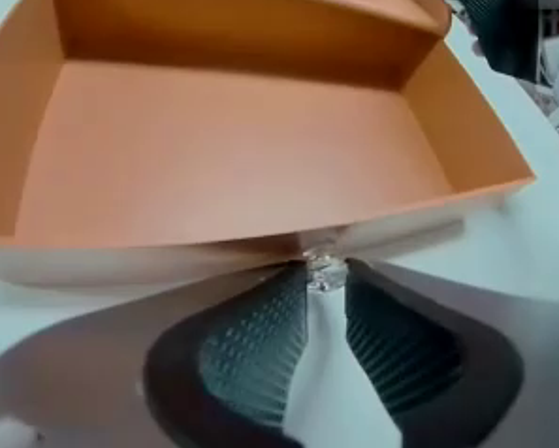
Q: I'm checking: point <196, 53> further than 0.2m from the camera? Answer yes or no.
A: no
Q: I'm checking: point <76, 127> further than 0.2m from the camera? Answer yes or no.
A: no
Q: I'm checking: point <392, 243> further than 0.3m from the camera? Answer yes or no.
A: no
